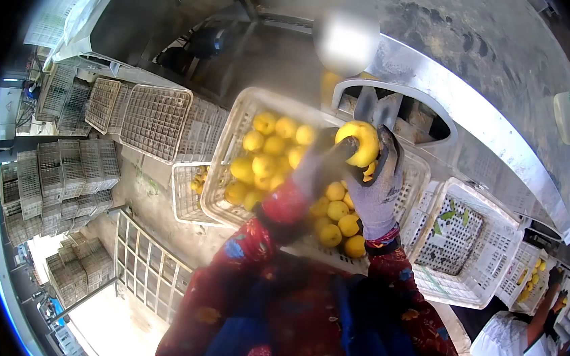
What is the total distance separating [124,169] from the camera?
75.13 inches

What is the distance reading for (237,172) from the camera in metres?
0.609

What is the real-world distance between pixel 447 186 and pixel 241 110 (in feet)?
1.922

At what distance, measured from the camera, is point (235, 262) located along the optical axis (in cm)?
31.1

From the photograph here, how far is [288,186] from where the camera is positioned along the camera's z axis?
0.992ft

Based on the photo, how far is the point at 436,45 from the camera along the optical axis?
14.1cm

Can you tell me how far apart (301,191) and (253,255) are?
0.133m

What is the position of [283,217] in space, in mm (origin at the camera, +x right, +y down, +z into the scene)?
(-3, 61, 317)

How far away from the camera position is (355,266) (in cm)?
52.4

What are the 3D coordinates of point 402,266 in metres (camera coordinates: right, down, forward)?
(0.202, 0.151, 0.292)

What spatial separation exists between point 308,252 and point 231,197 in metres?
0.288

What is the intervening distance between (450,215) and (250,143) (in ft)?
2.777

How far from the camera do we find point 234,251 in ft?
1.038

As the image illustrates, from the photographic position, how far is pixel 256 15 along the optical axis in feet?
3.065

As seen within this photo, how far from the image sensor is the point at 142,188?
186.8 cm

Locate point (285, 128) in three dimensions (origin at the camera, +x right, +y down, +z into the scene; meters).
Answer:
(0.002, -0.145, 0.597)
